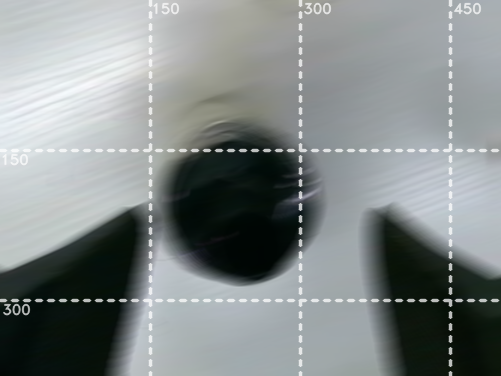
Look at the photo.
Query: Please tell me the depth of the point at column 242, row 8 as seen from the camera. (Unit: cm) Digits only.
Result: 26.7
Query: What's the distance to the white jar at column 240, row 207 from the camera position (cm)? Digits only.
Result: 15.7
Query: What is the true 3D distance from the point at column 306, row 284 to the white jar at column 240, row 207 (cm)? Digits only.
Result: 17.2
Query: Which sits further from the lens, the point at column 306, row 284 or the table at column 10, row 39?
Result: point at column 306, row 284
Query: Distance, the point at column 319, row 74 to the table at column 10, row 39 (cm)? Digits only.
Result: 16.5
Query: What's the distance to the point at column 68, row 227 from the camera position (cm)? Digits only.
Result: 28.5
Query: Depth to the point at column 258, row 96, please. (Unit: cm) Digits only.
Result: 28.1
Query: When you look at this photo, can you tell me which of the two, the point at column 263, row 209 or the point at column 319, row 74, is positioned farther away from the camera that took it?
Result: point at column 319, row 74
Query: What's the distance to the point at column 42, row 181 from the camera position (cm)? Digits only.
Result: 27.7
